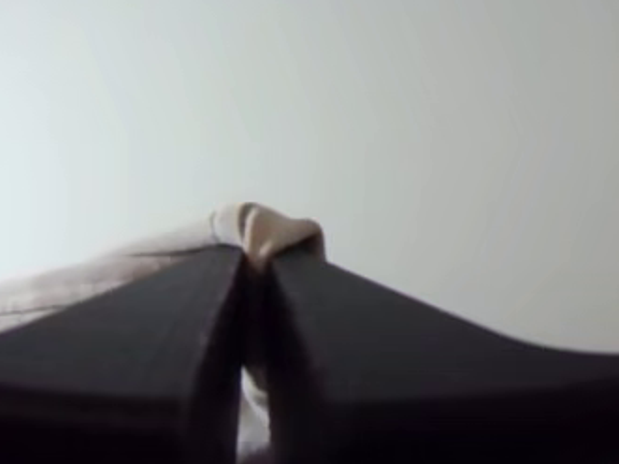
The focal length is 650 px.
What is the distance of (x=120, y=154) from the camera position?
0.774m

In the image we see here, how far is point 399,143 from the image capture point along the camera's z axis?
2.202 feet

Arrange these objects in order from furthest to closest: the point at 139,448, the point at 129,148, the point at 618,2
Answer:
1. the point at 129,148
2. the point at 618,2
3. the point at 139,448

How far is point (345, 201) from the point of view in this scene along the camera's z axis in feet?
2.273

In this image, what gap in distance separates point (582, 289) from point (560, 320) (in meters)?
0.040

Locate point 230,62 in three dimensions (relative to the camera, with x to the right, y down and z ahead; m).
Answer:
(-0.091, -0.195, 0.721)

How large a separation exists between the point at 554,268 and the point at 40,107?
67.8 cm

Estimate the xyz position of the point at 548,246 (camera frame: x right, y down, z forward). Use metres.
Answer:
(0.246, 0.023, 0.636)

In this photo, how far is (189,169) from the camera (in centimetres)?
74.6

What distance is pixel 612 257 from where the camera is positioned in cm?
61.9

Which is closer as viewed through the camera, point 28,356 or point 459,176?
point 28,356

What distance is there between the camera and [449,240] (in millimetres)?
664

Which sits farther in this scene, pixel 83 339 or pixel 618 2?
pixel 618 2

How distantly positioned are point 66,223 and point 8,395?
823mm

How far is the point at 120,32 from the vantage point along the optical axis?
2.514 feet

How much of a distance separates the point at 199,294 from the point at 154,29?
74.4 cm

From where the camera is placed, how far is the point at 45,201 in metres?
0.815

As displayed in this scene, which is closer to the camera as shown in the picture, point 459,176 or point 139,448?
point 139,448

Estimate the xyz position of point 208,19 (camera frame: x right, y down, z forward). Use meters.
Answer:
(-0.119, -0.250, 0.726)

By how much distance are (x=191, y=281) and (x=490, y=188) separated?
0.603 metres

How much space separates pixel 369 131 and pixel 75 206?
39.3 centimetres

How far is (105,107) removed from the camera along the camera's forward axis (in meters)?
0.778

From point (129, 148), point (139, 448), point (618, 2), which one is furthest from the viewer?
point (129, 148)
